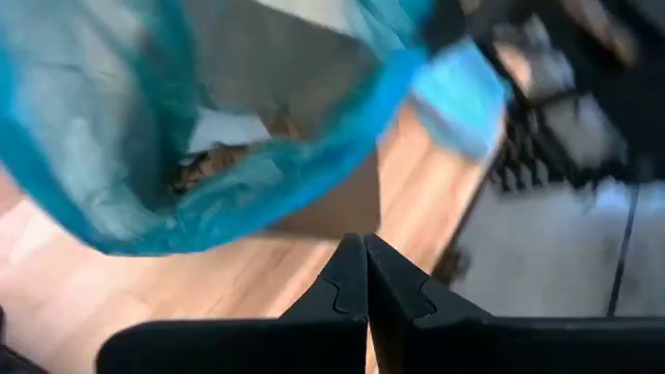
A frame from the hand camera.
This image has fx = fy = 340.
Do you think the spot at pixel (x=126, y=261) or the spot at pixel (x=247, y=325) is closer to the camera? the spot at pixel (x=247, y=325)
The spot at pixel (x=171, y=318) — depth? 15.9 inches
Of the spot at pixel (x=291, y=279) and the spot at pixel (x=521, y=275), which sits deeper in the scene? the spot at pixel (x=521, y=275)
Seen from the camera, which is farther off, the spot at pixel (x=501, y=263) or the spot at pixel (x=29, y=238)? the spot at pixel (x=501, y=263)
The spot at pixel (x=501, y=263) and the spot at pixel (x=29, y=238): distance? 72.2 inches
